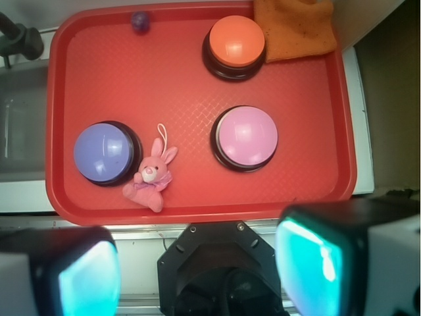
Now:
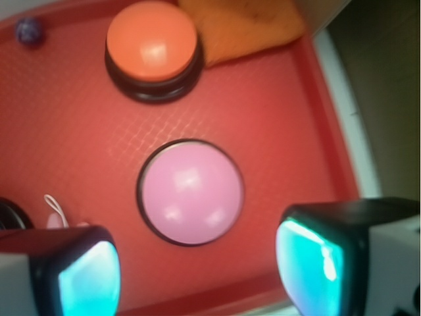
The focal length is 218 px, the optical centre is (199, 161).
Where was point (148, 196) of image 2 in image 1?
[222, 133]
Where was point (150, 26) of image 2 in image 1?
[238, 32]
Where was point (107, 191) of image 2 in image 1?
[191, 131]
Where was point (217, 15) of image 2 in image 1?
[279, 29]
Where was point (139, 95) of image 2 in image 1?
[220, 74]
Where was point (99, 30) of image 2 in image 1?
[198, 27]
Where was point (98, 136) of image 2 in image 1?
[190, 96]
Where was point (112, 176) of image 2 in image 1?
[196, 122]
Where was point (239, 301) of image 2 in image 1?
[262, 211]
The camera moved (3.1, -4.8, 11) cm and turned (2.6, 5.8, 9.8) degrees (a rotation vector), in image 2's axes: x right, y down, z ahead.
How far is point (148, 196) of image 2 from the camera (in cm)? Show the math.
Same point in image 1: (222, 133)
Lens distortion: small
With the camera's turn undone = (222, 133) rotated by (-2.6, -5.8, -9.8) degrees = (196, 141)
Parallax in y = 141 - 196 = -55 px
Pixels from centre = 141 - 161 = -20 px
Depth = (focal length * move down - pixels from centre * move ahead) / parallax = (218 * (-4.8) - (-20) * 11) / (-55) = (-1046.4 - (-220)) / (-55) = -826.4 / (-55) = 15.0 cm
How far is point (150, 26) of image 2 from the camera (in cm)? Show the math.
Same point in image 1: (238, 32)
Lens distortion: too large to triangulate
Depth by eye ~ 16.1 cm
